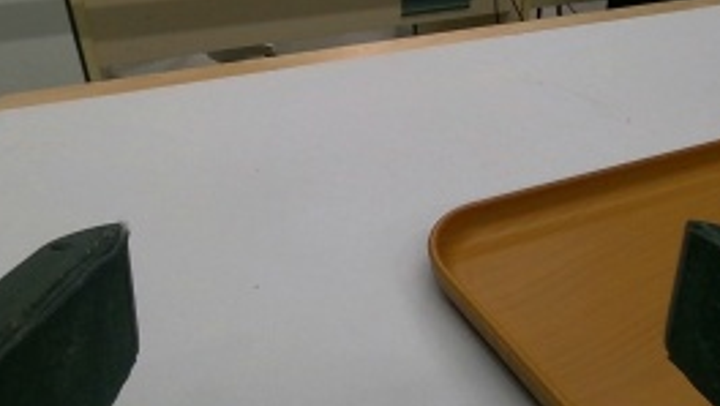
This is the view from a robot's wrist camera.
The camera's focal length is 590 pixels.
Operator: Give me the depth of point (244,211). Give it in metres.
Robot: 0.260
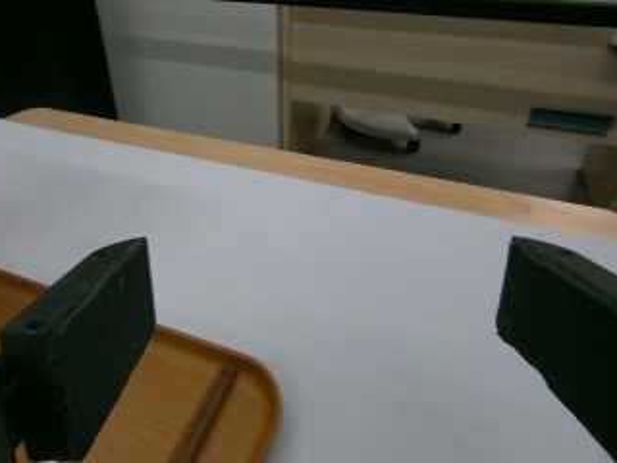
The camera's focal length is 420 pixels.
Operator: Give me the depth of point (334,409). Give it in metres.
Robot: 0.221
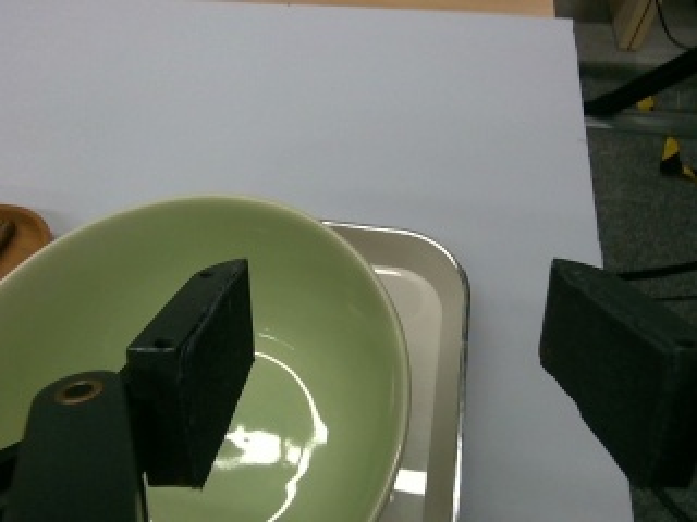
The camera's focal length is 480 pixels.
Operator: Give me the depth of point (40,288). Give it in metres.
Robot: 0.138
